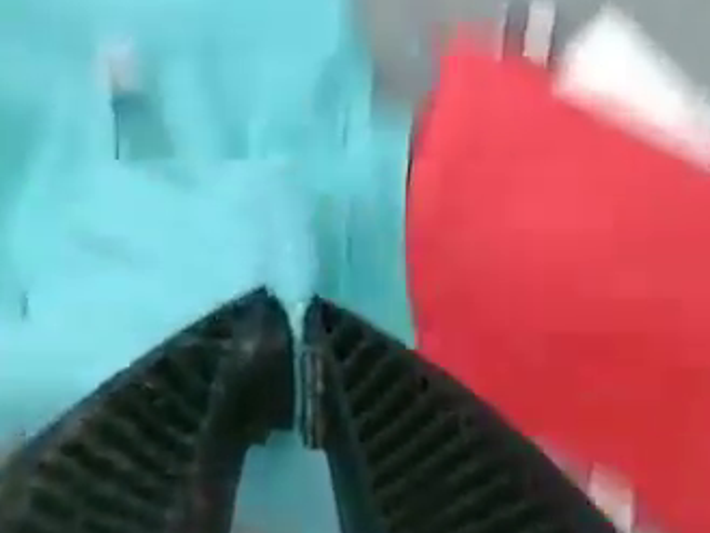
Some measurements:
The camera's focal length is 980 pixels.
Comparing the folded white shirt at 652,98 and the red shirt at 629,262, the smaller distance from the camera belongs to the red shirt.
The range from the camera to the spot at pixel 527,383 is 11.7 in.
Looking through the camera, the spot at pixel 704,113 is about 15.4 in away.
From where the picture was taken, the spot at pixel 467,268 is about 11.8 in away.
